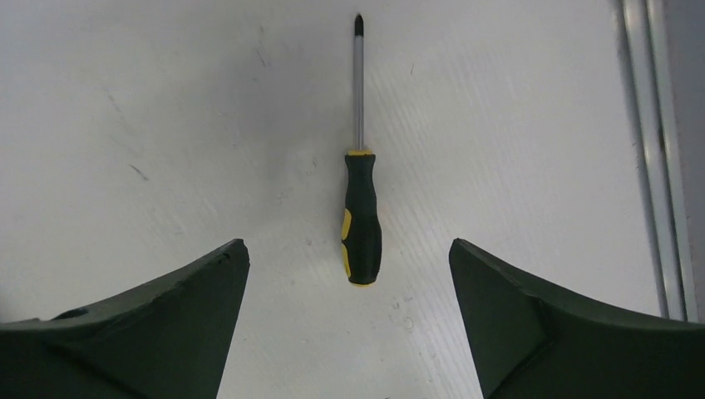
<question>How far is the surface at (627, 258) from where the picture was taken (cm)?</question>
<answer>26 cm</answer>
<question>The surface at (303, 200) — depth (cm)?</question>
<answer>23 cm</answer>
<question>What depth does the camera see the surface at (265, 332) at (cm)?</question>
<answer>26 cm</answer>
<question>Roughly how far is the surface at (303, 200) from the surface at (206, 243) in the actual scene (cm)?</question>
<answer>7 cm</answer>
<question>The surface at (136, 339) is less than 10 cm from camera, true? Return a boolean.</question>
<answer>true</answer>
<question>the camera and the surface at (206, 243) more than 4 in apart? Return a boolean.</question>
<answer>true</answer>
